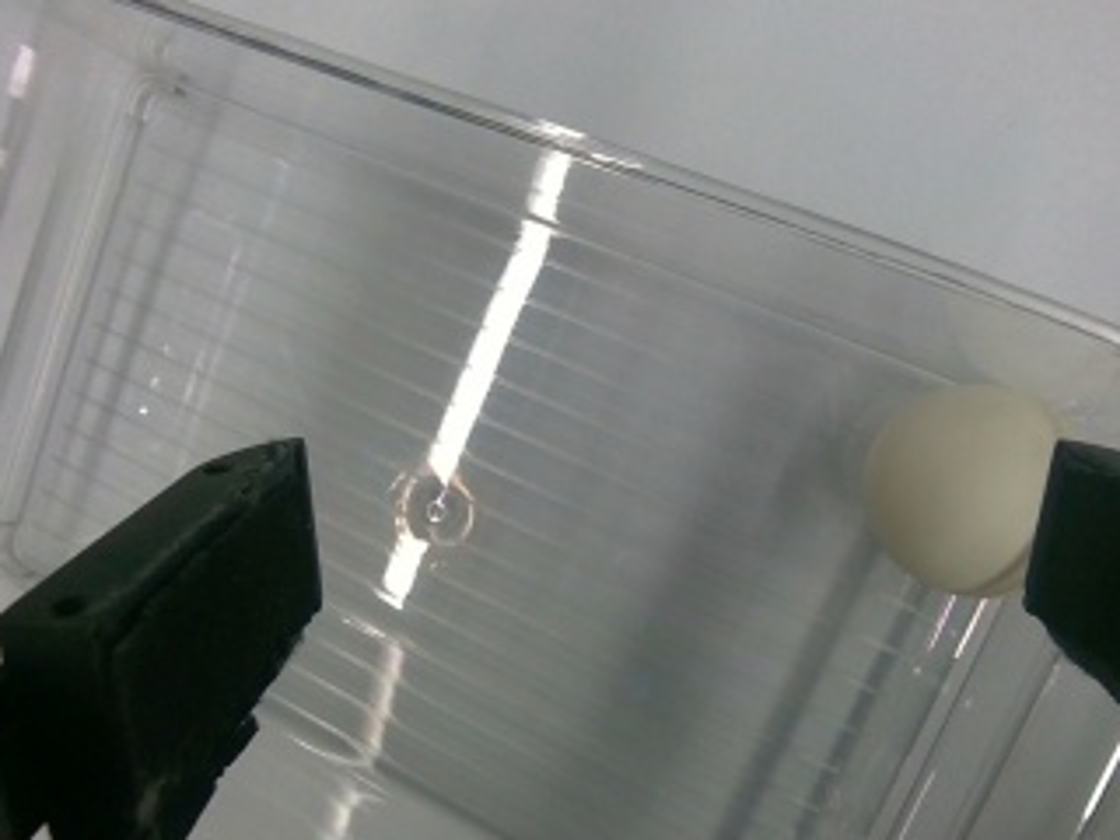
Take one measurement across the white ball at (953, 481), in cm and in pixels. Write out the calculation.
Real span ≈ 3.8 cm
Endpoints: (928, 583), (977, 386)
Apparent span = √((977 - 928)² + (583 - 386)²) = 203 px
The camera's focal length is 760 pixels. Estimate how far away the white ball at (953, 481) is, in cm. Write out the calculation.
Distance from the camera = focal length × real span / apparent span = 760 × 3.8 / 203 = 14.2 cm
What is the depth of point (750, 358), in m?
0.181
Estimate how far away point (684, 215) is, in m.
0.184
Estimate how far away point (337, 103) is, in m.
0.203
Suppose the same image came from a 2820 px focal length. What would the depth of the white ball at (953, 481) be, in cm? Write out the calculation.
Distance from the camera = focal length × real span / apparent span = 2820 × 3.8 / 203 = 52.8 cm
